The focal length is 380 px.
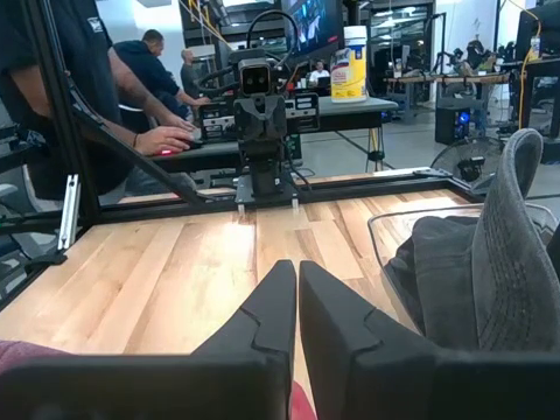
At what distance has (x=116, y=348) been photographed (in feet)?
1.272

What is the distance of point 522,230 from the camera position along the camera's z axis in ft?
0.591

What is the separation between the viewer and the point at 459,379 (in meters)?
0.037

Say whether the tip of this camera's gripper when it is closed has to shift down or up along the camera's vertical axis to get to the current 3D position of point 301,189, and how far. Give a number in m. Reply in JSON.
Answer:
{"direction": "up", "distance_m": 0.063}

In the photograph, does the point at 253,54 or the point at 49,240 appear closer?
the point at 253,54

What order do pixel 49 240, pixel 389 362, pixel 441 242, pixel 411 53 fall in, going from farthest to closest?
pixel 411 53 > pixel 49 240 > pixel 441 242 > pixel 389 362

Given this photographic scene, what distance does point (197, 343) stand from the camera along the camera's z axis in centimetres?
38.5

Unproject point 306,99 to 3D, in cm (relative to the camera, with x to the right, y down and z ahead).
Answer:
(4.0, -17.1, 59.2)

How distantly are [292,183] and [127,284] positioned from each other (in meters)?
0.392

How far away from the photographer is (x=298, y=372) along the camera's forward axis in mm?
338

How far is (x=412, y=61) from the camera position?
525.0cm

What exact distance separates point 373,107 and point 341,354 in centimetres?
108.8

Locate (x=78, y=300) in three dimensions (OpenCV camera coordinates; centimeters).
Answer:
(-26.5, 11.9, 48.2)

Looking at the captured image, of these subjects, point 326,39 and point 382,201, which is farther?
point 326,39

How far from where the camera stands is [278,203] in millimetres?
759

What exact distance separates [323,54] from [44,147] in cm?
79.2

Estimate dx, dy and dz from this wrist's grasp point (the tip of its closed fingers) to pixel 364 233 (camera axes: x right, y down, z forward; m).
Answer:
(0.128, 0.019, 0.498)

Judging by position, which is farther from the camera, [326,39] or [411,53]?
[411,53]

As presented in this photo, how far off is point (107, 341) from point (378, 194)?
574mm

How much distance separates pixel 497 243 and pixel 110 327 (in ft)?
1.301

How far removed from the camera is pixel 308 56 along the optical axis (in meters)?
1.232

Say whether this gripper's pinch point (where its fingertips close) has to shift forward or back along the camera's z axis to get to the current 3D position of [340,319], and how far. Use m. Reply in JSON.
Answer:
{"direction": "back", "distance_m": 0.038}

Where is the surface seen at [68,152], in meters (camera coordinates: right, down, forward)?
(-0.408, -0.111, 0.708)

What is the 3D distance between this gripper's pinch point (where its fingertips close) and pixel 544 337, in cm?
13.4

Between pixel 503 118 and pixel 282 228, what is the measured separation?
4.958m

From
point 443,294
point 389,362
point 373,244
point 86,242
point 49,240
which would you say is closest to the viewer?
point 389,362

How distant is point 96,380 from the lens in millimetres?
34
